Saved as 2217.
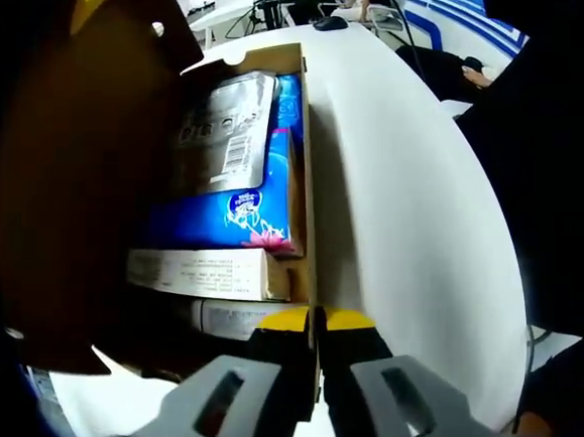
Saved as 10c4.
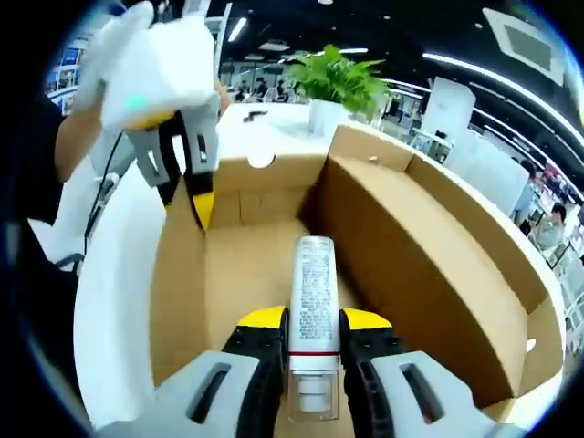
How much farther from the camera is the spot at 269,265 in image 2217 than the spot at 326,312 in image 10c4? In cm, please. 2.8 centimeters
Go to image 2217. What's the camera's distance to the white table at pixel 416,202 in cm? 17.5 centimeters
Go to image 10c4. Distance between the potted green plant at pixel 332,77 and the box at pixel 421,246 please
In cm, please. 59.9 centimeters
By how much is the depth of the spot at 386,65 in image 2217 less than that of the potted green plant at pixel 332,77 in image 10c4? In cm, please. 19.9 centimeters
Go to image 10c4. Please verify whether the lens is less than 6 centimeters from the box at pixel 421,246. no
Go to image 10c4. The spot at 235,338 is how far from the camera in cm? 6.9 centimeters
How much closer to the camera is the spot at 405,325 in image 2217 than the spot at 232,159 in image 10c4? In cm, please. 4.0 centimeters
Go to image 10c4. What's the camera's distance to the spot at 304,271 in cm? 11.4 centimeters
